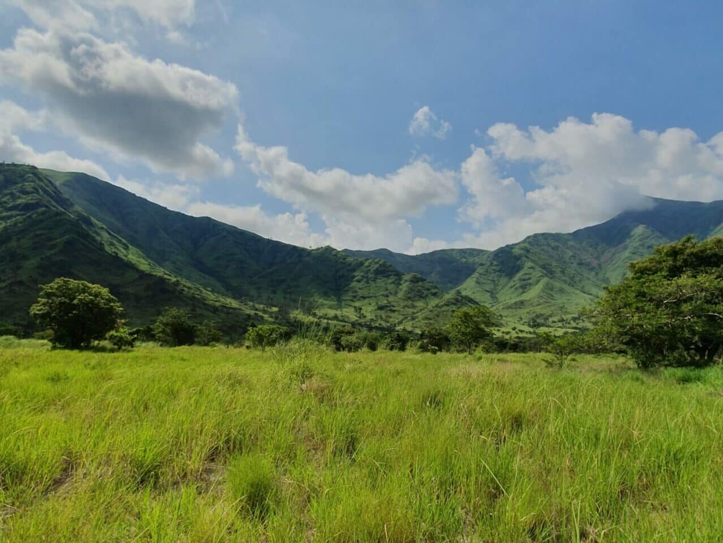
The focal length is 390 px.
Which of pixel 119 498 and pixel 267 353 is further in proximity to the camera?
pixel 267 353

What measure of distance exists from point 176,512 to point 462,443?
210cm

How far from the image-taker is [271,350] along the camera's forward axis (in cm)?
801

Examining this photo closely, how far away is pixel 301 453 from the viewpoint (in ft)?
9.93

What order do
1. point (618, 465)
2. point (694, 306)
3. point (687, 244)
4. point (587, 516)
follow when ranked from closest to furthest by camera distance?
point (587, 516) < point (618, 465) < point (694, 306) < point (687, 244)

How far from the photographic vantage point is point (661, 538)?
73.4 inches

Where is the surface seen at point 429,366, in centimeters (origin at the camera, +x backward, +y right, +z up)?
(-883, 149, -220)

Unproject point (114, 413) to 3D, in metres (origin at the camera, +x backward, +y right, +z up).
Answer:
(-3.78, -2.51, -1.45)

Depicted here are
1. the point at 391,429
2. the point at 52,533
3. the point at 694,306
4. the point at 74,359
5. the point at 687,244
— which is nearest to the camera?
the point at 52,533

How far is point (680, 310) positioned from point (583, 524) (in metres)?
19.3

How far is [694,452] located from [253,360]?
6.85 m

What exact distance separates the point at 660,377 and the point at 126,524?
13706 mm

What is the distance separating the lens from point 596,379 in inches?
296

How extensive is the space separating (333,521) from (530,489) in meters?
1.20

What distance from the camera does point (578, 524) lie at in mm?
2062

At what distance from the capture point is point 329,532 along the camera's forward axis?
75.3 inches

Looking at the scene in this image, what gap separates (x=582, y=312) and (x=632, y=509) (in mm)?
20113

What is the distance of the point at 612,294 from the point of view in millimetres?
20661

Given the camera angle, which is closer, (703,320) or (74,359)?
(74,359)

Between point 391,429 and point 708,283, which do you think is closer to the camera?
point 391,429

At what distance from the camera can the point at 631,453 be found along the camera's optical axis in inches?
120

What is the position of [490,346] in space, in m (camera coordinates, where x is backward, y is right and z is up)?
(-48.23, 15.51, -9.41)

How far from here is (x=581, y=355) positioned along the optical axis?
2683 centimetres
